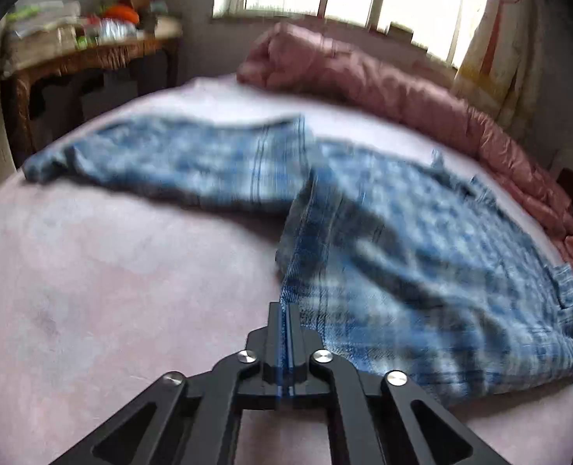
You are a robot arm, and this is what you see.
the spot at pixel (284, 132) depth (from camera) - 31.1 cm
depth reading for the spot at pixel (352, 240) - 17.4 cm
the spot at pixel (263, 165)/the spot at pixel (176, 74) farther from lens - the spot at pixel (176, 74)
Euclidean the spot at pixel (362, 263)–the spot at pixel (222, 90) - 64.5 cm
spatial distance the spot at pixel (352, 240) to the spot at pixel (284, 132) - 20.5 cm
